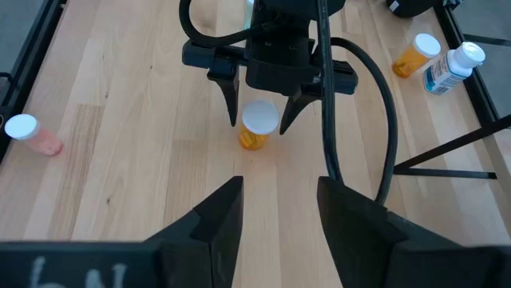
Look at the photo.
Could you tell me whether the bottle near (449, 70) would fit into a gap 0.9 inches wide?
No
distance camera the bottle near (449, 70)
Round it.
~17 inches
